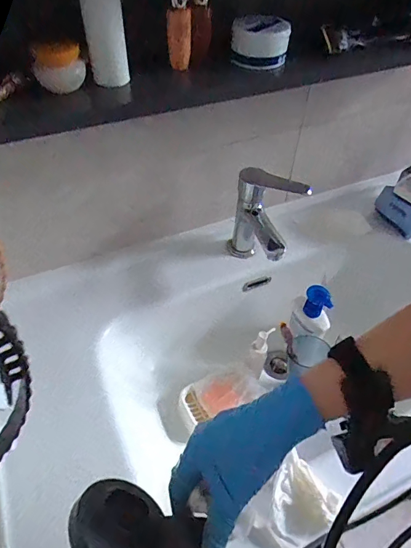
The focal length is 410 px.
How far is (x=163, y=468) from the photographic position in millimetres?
624

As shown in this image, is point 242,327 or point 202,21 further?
point 242,327

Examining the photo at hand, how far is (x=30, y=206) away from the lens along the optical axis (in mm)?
595

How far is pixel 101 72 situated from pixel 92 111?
0.042 m

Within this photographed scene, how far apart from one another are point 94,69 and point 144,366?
1.525ft

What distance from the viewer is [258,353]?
684mm

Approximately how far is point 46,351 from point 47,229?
18.6 cm

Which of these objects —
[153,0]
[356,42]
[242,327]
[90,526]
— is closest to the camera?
[90,526]

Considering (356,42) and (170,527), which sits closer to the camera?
(170,527)

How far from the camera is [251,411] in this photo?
34.8cm

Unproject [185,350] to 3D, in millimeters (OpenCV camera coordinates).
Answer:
(-36, 138, 744)

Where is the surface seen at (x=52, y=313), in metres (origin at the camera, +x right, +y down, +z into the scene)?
(-0.239, 0.061, 0.643)

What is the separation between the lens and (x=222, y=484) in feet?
1.070

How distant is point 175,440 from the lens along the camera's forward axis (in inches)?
25.51

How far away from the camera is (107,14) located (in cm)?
41.2

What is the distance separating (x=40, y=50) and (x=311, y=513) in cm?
56.9

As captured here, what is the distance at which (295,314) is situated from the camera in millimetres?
724

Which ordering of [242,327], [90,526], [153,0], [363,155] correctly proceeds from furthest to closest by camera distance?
[363,155], [242,327], [153,0], [90,526]

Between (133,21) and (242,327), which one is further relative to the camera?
(242,327)

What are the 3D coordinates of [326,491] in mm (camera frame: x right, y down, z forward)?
(138, 247, 474)

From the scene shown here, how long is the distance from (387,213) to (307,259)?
0.182 meters

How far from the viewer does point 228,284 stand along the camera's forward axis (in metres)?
0.755

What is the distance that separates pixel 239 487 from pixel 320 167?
69.3 cm
